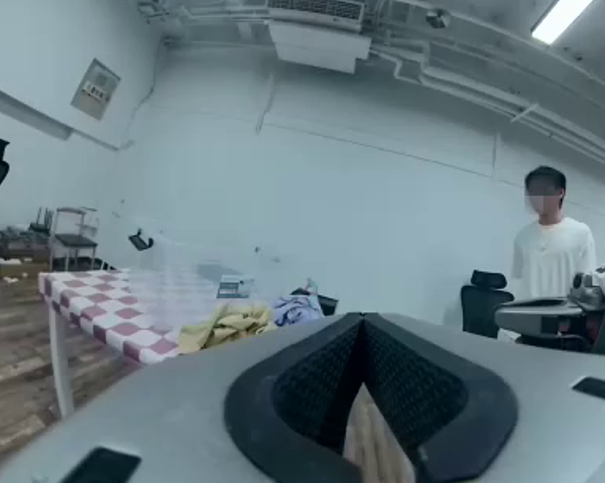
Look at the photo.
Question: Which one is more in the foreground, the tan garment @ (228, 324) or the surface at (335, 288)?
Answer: the tan garment @ (228, 324)

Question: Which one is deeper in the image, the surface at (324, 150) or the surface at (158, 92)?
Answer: the surface at (158, 92)

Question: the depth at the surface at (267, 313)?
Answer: 0.74 m

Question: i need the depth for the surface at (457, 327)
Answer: 2.08 m

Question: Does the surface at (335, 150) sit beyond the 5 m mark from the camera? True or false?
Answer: false

